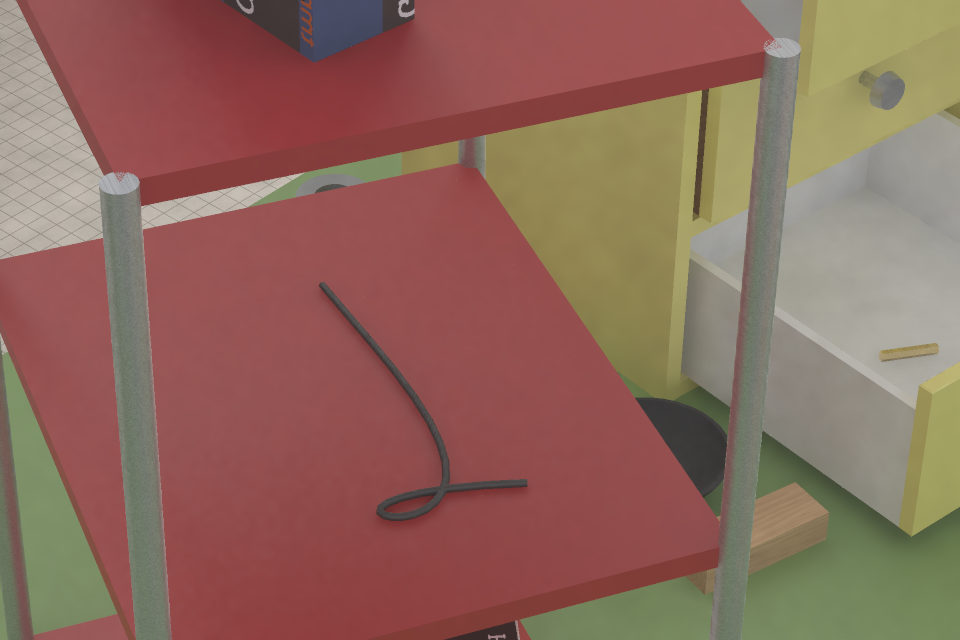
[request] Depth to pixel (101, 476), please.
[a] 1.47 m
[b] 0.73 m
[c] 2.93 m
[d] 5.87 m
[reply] [a]
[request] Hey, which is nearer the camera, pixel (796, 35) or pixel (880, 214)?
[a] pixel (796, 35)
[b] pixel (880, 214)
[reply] [a]
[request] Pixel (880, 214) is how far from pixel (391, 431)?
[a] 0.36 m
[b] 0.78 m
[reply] [b]
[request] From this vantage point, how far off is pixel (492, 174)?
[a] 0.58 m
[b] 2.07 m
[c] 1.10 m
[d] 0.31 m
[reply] [b]
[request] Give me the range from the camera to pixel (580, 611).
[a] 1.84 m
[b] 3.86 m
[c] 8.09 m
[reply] [a]
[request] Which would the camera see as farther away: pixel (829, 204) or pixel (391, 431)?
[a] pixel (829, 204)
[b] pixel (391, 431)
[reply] [a]
